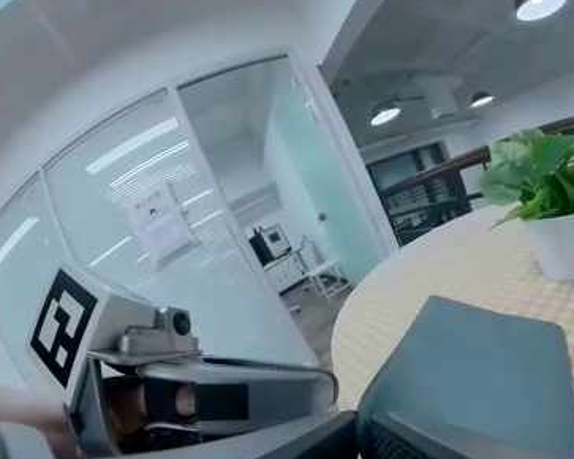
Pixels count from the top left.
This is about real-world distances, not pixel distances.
Q1. need distance the spot at (x=318, y=184) to the spot at (x=256, y=445)
A1. From the spot at (x=318, y=184) to the spot at (x=256, y=445) it is 2.42m.

Q2. What's farther from the viewpoint: the spot at (x=367, y=147) or the spot at (x=256, y=445)?
A2. As for the spot at (x=367, y=147) and the spot at (x=256, y=445), the farther away is the spot at (x=367, y=147).

Q3. The spot at (x=214, y=247) nearer to the lens than the spot at (x=364, y=133)? Reply YES or NO.
A3. YES

Q4. From the camera, how far is the spot at (x=158, y=170)?
A4. The depth of the spot at (x=158, y=170) is 1.66m.

Q5. Is the spot at (x=506, y=100) nearer to the camera than the spot at (x=318, y=184), or the other way round?
A5. Checking the spot at (x=318, y=184) against the spot at (x=506, y=100), the one with less depth is the spot at (x=318, y=184).

Q6. If you stretched a string from the spot at (x=367, y=147) straight to the spot at (x=364, y=133), how long would it be?
A6. The vector from the spot at (x=367, y=147) to the spot at (x=364, y=133) has a length of 0.36m.

Q7. Distance, the spot at (x=214, y=247) to the spot at (x=158, y=170)?
A7. The distance separating the spot at (x=214, y=247) and the spot at (x=158, y=170) is roughly 0.65m.

